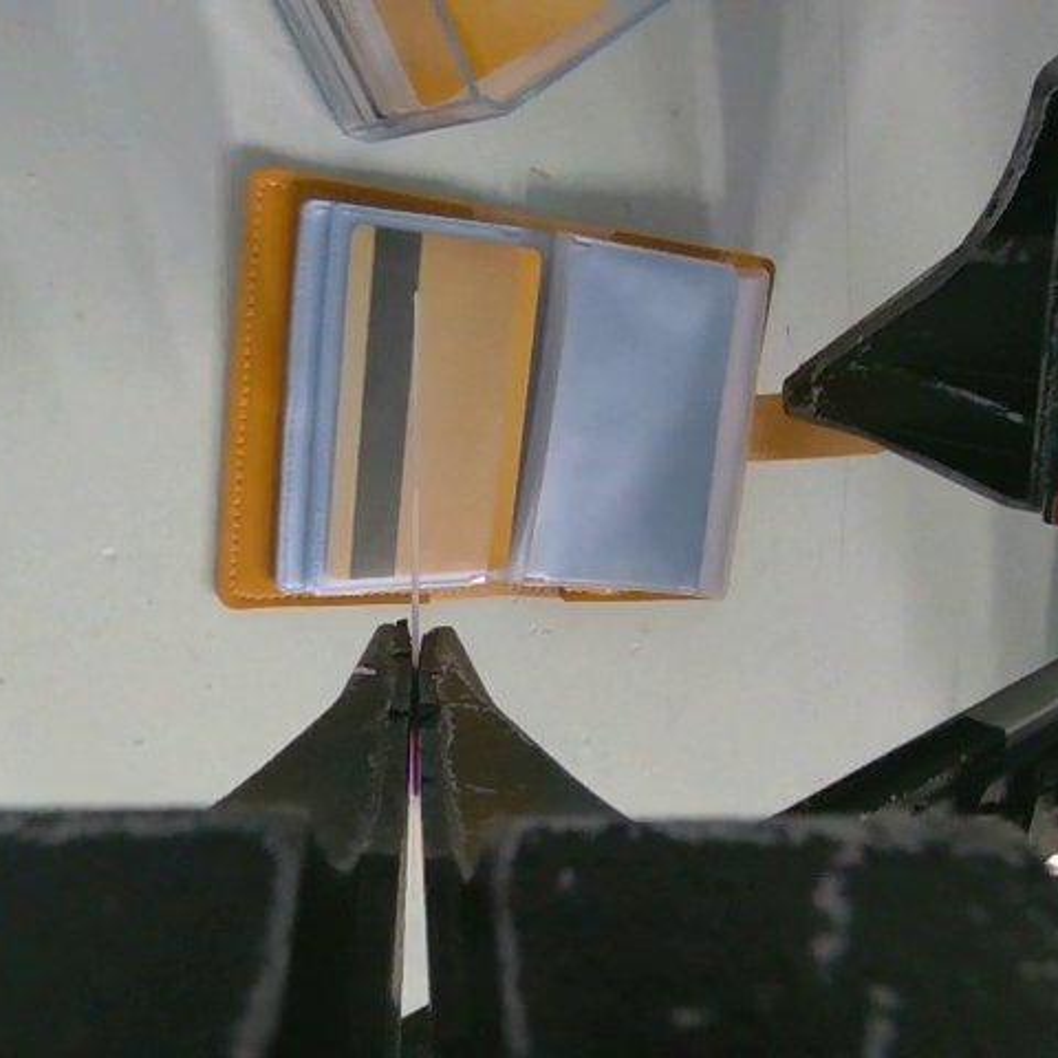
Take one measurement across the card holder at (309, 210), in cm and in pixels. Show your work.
Physical span ~ 10.0 cm
Edges: (540, 594), (564, 224)
Apparent span = sqrt((564 - 540)**2 + (594 - 224)**2) = 371 px
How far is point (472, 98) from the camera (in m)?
0.186
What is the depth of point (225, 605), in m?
0.235
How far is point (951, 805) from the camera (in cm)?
41.5
